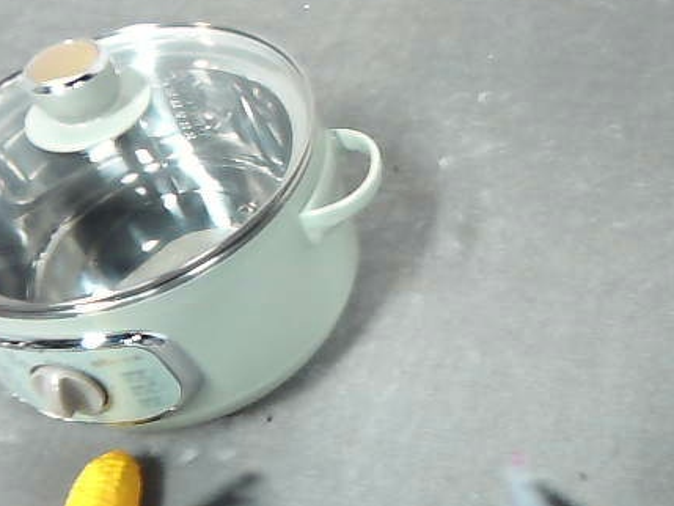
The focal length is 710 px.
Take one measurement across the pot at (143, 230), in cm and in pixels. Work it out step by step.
True size ≈ 23.3 cm
Edges: (29, 61), (282, 382)
Size in pixels = √((282 − 29)² + (382 − 61)²) = 409 px
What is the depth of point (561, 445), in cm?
40.9
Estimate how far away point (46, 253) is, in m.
0.456
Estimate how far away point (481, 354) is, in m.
0.453
